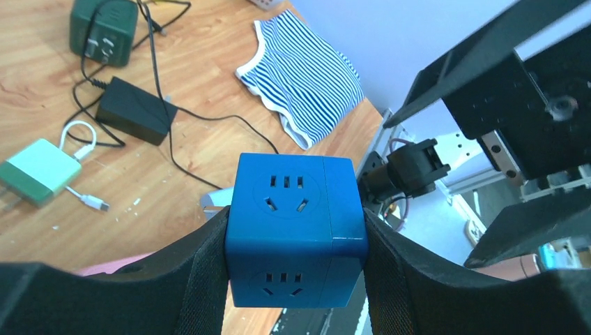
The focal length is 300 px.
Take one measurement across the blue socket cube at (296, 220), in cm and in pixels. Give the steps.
Actual span ≈ 7.3 cm
Edge pixels: (295, 308), (298, 155)
Span in pixels = √((298 − 295)² + (308 − 155)²) = 153 px
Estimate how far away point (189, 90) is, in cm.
41.6
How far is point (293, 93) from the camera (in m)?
0.545
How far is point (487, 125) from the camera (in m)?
0.199
